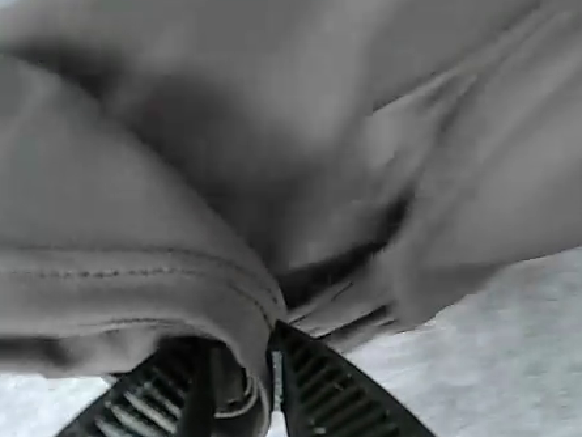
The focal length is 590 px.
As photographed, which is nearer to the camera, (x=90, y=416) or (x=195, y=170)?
(x=90, y=416)

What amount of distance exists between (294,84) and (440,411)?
0.139m

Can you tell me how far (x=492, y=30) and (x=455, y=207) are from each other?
0.050 metres

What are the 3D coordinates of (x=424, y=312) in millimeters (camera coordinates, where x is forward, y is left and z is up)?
(200, -45, -31)

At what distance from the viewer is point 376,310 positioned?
0.196m

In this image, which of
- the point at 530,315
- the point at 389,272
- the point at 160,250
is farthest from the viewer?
the point at 530,315

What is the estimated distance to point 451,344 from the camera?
21.7 cm

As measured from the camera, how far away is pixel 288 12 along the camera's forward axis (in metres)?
0.159

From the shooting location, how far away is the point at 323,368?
111 mm

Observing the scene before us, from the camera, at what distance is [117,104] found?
0.549ft

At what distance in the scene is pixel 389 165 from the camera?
17.8 cm

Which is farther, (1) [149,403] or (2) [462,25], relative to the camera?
(2) [462,25]

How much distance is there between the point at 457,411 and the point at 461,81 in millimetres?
128

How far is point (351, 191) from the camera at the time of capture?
181mm

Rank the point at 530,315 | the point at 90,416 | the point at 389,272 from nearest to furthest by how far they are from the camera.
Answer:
the point at 90,416 < the point at 389,272 < the point at 530,315

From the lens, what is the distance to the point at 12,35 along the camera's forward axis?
0.540ft

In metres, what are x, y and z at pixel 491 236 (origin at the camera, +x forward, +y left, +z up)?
(0.182, -0.060, -0.005)

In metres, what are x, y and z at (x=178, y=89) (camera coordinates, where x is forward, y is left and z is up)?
(0.167, 0.032, 0.036)

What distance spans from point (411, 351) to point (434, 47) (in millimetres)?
109

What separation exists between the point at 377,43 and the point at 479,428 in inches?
6.07

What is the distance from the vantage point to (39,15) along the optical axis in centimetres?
16.1
